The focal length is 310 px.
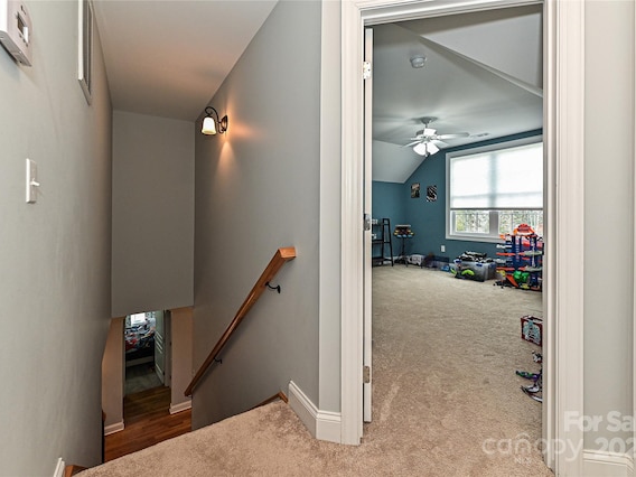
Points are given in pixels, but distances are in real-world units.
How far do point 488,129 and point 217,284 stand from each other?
16.3 ft

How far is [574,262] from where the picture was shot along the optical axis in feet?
3.92

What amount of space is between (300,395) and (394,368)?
2.78ft

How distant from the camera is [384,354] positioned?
2467 millimetres

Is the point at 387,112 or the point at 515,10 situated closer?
the point at 515,10

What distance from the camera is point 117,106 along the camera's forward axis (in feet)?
13.0

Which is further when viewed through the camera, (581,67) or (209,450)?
(209,450)

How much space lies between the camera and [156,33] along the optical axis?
93.8 inches

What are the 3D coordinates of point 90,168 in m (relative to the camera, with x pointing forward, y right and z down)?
(2.15, -1.55, -0.48)

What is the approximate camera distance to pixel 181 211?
4564 mm

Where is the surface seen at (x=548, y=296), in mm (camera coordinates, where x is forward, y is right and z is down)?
(1266, 934, 234)

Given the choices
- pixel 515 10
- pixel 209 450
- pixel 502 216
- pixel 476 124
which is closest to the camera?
pixel 209 450

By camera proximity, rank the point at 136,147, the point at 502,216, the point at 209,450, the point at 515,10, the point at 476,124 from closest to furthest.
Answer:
the point at 209,450 < the point at 515,10 < the point at 136,147 < the point at 476,124 < the point at 502,216

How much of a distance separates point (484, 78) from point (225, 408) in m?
4.30

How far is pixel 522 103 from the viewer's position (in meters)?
4.14

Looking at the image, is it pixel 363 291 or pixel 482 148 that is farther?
pixel 482 148

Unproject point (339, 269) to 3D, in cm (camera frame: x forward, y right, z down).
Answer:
(148, 10, 14)

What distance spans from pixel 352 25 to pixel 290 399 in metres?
1.92

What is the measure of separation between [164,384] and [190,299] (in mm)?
3094

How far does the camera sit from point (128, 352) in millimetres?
7573

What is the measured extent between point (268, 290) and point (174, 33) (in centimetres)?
205

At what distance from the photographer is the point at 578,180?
1191 millimetres

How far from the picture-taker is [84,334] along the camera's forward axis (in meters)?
1.94
